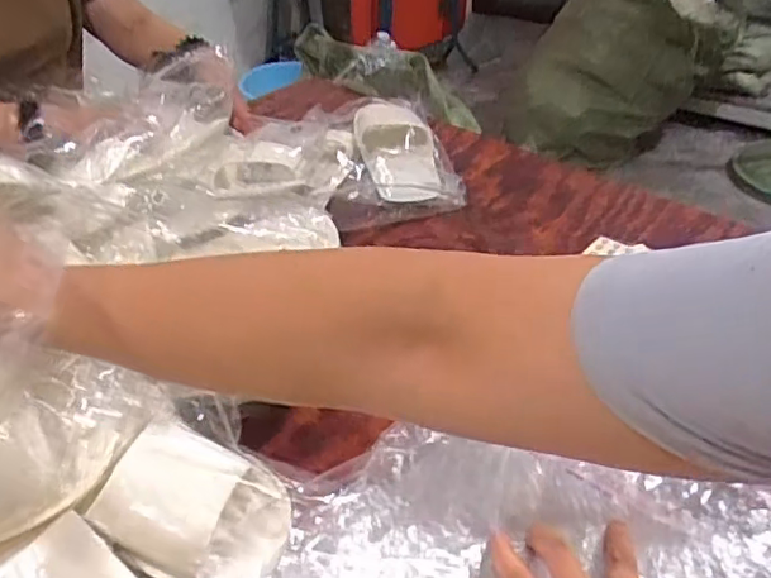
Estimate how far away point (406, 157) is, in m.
0.903
